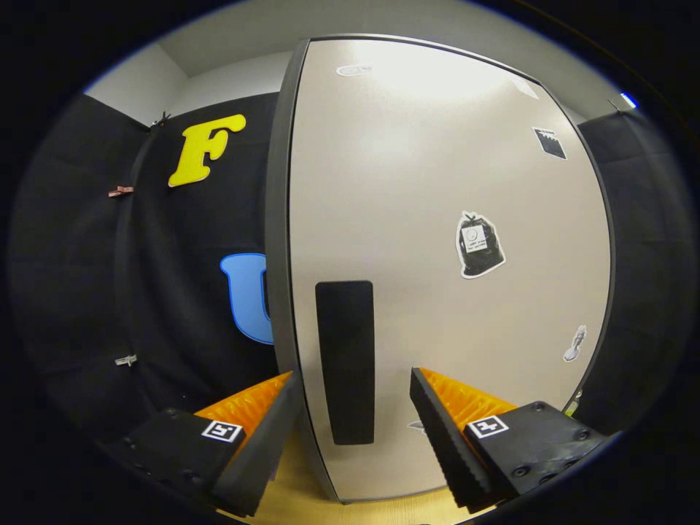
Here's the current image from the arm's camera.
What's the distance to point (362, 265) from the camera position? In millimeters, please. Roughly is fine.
Around 170 millimeters
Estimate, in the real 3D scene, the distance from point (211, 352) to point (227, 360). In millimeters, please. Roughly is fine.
Around 61 millimeters
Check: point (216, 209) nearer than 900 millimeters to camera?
Yes
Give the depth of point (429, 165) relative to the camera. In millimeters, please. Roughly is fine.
Around 172 millimeters
